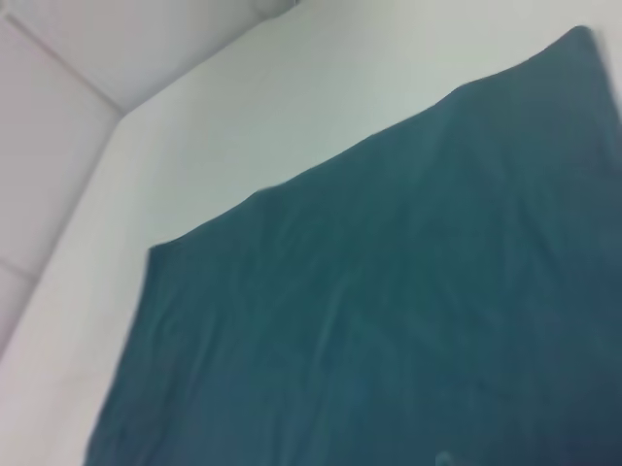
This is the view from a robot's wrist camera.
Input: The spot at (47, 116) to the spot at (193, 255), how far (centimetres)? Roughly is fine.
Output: Best guess: 53 centimetres.
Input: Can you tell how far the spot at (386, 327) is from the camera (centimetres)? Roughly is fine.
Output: Looks like 42 centimetres.
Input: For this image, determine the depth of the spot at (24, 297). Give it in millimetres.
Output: Roughly 920 millimetres.
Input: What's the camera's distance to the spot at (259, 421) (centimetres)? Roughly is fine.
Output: The depth is 44 centimetres.
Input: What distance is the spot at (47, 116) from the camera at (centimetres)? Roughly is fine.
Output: It's roughly 101 centimetres from the lens.
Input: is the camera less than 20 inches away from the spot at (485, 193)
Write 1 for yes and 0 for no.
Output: 1
